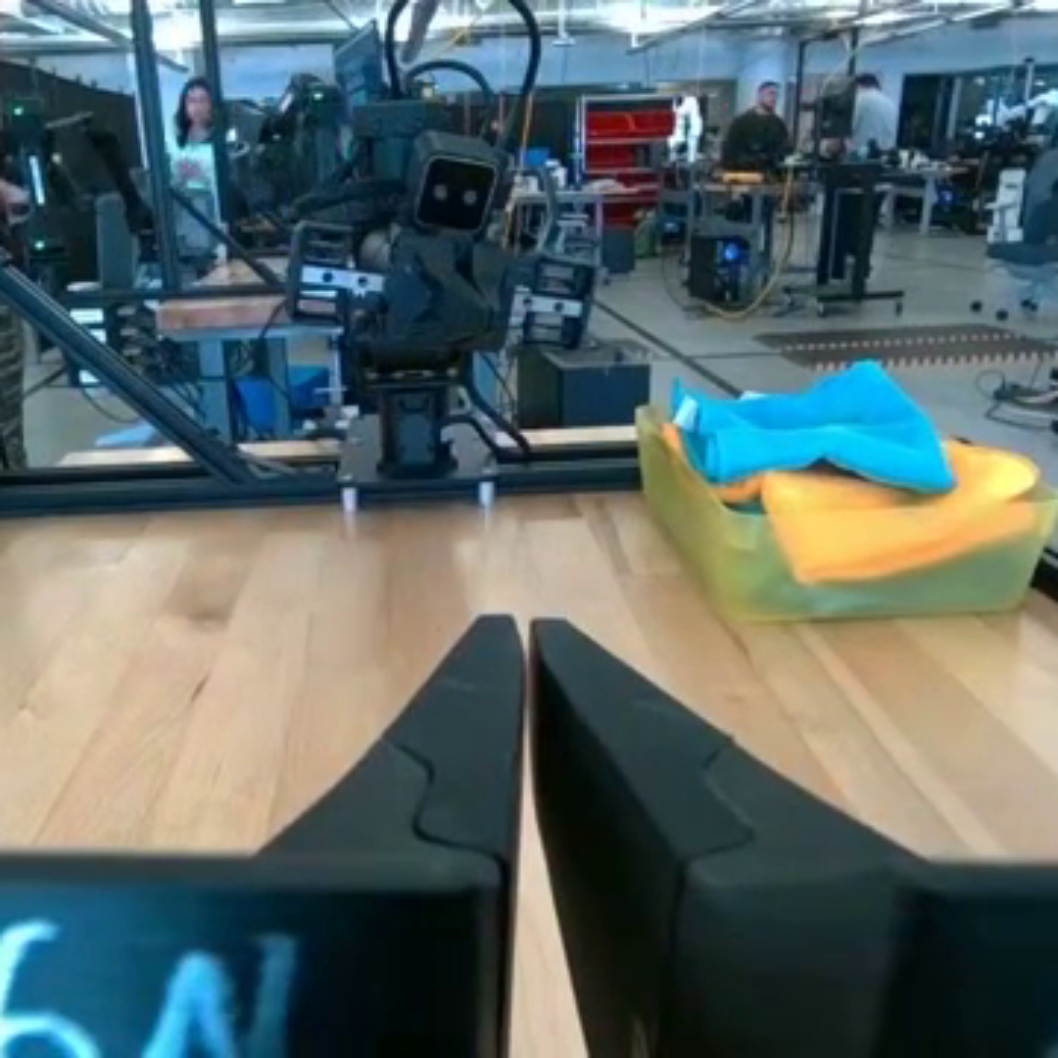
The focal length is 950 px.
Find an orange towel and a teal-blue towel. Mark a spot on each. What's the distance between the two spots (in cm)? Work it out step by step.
Orange towel: pixel (894, 509), depth ~ 54.1 cm
Teal-blue towel: pixel (821, 418), depth ~ 59.9 cm
Gap across the image ~ 6.2 cm
Depth gap = 59.9 - 54.1 = 5.8 cm
Straight-line distance = sqrt(gap across the image**2 + depth gap**2) = sqrt(6.2**2 + 5.8**2) = 8.5 cm
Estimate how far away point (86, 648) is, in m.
0.55
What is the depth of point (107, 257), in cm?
214.8
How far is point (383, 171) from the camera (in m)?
0.60
